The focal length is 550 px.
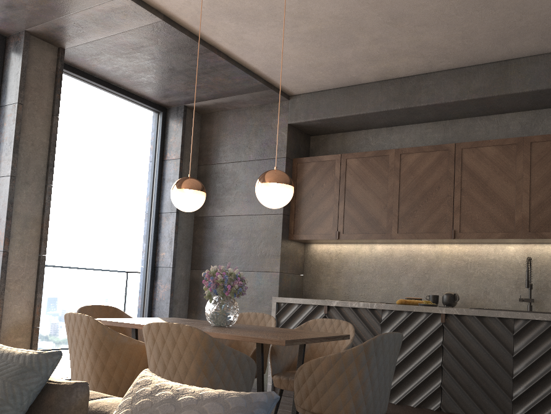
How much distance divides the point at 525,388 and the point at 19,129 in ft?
14.7

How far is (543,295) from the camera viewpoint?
15.2 ft

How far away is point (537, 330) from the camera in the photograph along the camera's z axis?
13.5ft

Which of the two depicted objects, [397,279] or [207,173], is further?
[207,173]

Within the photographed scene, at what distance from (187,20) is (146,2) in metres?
0.36

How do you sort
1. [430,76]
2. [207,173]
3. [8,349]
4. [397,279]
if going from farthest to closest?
[207,173] → [397,279] → [430,76] → [8,349]

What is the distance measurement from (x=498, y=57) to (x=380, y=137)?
1.43m

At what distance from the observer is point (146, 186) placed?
19.8 feet

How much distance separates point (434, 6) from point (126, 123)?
3.34 meters

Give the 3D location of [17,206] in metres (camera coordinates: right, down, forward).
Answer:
(-2.09, 0.00, 4.46)

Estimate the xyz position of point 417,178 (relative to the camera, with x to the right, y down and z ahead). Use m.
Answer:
(1.32, -0.26, 5.06)

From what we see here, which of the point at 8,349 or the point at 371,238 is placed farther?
the point at 371,238

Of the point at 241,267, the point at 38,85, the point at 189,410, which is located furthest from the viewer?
the point at 241,267

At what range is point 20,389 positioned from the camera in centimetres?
167

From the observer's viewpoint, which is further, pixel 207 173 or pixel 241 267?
pixel 207 173

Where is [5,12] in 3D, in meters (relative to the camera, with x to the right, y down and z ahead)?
(-2.06, -1.47, 4.30)

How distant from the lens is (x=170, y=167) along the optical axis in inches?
241

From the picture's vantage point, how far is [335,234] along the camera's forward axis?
5.40 metres

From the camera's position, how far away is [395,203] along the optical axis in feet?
16.8

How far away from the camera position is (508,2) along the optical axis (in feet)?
12.5

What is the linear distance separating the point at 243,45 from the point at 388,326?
2724 millimetres

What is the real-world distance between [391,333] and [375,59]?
9.37ft

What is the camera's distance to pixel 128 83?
5611 millimetres
